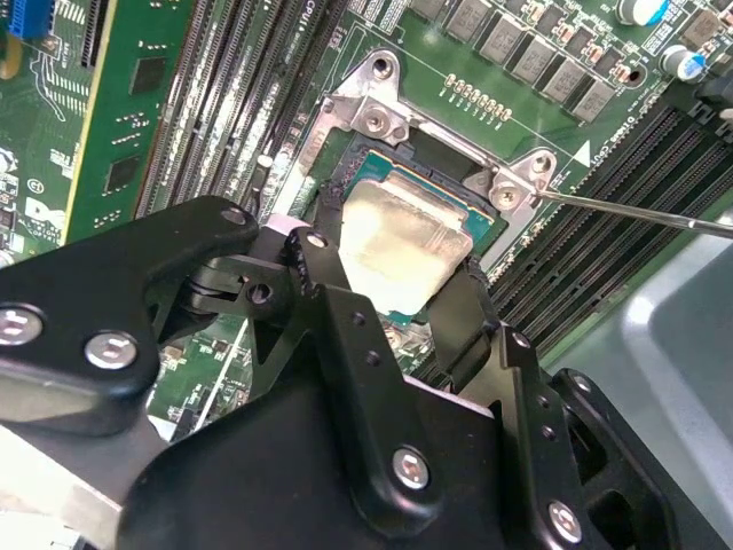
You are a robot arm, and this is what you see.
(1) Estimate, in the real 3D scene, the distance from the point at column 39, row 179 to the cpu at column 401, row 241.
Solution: 12.0 centimeters
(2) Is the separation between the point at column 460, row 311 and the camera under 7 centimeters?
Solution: no
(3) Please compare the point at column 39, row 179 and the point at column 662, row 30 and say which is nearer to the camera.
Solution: the point at column 662, row 30
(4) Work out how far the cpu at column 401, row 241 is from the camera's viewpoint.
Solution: 14.2 centimeters
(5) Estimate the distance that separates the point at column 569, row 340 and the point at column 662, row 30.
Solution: 10.9 centimeters
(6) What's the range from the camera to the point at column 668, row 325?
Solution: 15.3 centimeters
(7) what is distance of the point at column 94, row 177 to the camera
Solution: 11.6 centimeters
